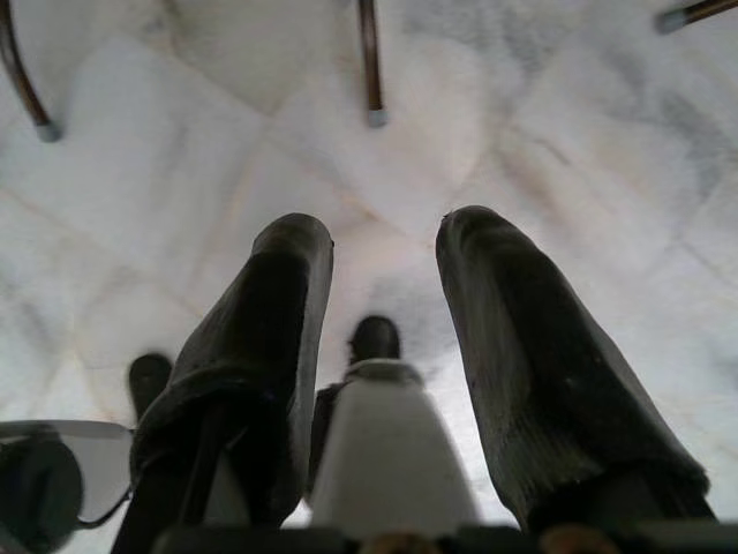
### In this image, is the surface at [422, 120] over 30 centimetres away from the camera? (yes/no)
Yes.

### Compute the depth of the surface at [403, 209] in camera coordinates. Roughly is fine.
65 centimetres.

### Is the surface at [660, 240] less than 87 centimetres from the camera? (yes/no)
Yes.

